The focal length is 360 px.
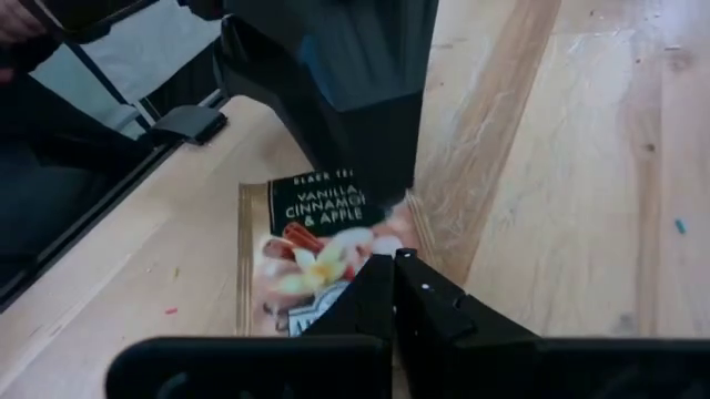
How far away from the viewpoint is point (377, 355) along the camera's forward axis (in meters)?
0.035

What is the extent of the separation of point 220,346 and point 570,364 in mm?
35

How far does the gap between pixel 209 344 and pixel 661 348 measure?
45mm

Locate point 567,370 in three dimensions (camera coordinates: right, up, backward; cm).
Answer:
(2.1, -1.7, -3.6)

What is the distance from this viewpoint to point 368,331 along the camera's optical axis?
0.061 meters

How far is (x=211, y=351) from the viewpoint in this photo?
0.116ft

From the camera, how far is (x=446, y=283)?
0.267ft

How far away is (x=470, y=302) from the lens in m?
0.072

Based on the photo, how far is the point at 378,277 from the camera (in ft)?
0.277

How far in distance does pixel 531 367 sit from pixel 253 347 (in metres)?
0.028

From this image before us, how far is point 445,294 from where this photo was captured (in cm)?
7.5

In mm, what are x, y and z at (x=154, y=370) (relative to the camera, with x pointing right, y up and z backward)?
(-20, -17, -36)

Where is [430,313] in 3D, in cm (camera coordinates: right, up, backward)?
(1.4, -2.1, -6.8)

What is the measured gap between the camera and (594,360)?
36mm

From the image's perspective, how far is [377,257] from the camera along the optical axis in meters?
0.099
